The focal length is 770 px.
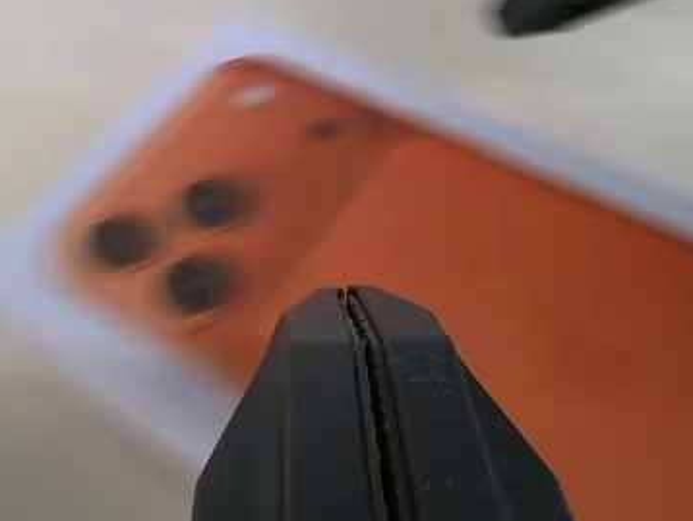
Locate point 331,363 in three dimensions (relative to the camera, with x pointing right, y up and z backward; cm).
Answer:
(-0.2, -1.0, -7.2)

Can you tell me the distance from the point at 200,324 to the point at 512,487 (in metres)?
0.09

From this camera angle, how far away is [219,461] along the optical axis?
0.224ft

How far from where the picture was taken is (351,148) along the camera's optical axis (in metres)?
0.16

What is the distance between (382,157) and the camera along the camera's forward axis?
157mm

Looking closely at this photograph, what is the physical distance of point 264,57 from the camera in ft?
0.55

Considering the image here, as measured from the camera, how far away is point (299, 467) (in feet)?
0.20

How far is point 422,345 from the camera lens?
7.7 centimetres

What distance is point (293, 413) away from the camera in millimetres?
66

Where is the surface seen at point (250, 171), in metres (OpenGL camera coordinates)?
(-0.019, 0.017, -0.148)

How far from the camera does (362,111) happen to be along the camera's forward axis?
162mm

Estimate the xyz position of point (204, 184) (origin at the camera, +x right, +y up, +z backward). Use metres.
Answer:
(-0.027, 0.014, -0.142)

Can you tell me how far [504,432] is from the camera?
0.231ft
